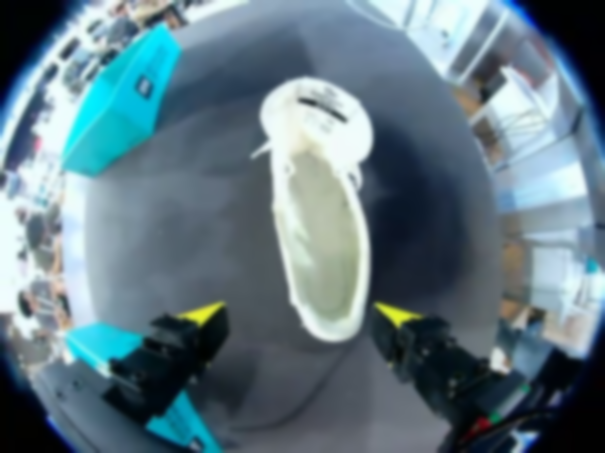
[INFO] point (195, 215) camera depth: 0.276 metres
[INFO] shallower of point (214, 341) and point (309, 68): point (214, 341)
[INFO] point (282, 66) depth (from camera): 0.287 metres
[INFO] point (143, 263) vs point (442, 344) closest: point (442, 344)
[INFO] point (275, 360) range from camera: 0.249 metres
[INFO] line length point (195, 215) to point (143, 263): 0.152 metres
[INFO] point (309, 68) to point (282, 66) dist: 0.054 metres
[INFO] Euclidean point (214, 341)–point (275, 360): 0.211 metres
